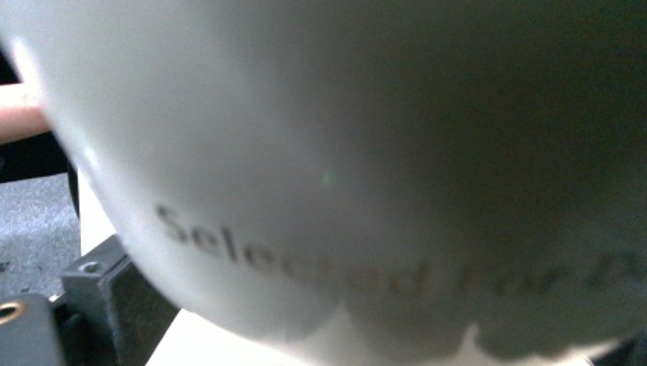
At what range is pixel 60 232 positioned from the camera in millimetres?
1163

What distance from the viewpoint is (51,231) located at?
116.3 cm

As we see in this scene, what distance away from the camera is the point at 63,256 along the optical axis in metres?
1.087

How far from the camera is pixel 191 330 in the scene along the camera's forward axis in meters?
0.189

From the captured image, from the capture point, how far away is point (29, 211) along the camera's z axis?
1231 mm

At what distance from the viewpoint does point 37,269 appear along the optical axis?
3.415 feet

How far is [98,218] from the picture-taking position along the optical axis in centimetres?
25.8

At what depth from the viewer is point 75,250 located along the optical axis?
1111mm

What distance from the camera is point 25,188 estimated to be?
4.355 feet
